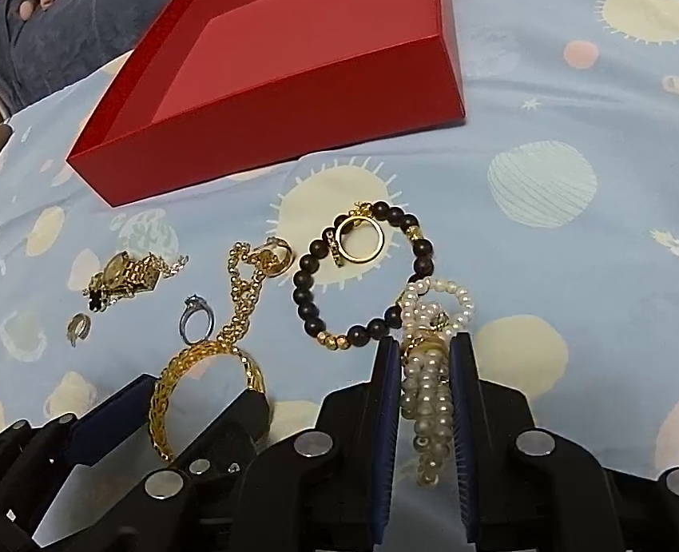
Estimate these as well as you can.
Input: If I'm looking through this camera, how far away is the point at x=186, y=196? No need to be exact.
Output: 28 cm.
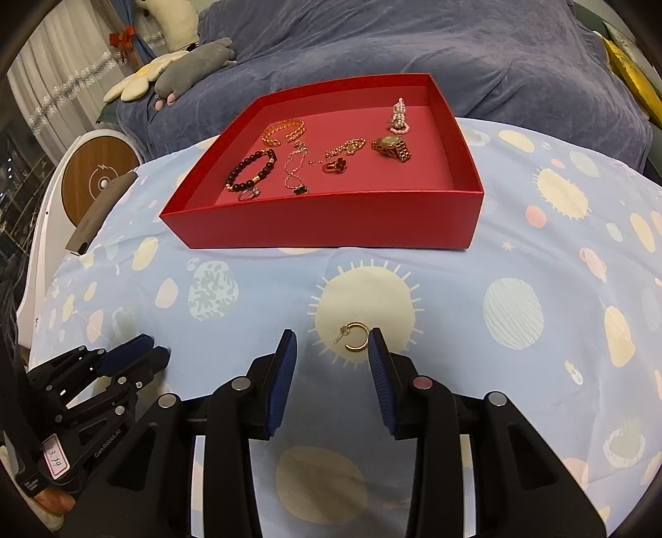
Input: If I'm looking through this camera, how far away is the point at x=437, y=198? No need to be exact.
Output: 12 cm.
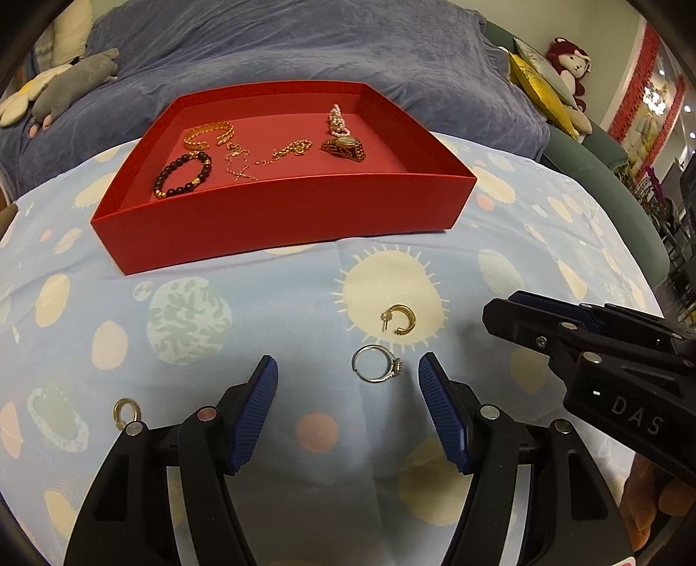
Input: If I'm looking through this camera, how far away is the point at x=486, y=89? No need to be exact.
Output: 74 cm.
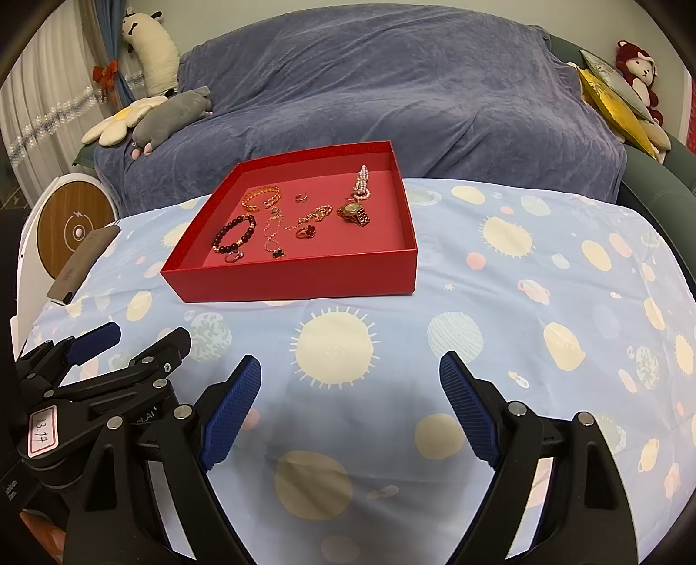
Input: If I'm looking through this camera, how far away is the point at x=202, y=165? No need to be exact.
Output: 78 cm.
